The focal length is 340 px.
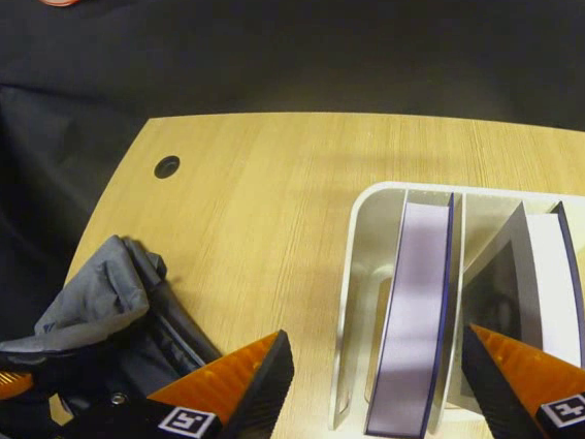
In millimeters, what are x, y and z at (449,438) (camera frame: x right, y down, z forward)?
(153, 284, 262)

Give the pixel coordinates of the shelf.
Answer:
[361, 233]

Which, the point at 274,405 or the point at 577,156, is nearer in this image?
the point at 274,405

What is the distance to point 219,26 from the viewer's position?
1.245 ft

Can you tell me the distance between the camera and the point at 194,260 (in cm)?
43.7

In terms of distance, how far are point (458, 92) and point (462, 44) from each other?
0.100 meters

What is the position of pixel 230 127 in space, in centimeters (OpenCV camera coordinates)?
(-11.6, -18.2, 56.6)

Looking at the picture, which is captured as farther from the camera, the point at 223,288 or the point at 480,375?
the point at 223,288

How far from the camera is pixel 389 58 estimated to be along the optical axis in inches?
14.80

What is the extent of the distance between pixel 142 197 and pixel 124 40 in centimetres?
29.9

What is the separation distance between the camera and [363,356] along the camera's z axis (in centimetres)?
32.8

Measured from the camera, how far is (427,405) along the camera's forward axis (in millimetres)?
124

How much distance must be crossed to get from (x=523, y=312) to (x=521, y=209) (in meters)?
0.070

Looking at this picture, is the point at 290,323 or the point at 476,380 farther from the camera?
the point at 290,323

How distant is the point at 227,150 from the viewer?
1.755 ft

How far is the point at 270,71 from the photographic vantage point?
461 mm

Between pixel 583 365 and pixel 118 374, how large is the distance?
45.8 cm

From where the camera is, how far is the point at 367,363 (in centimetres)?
32.5
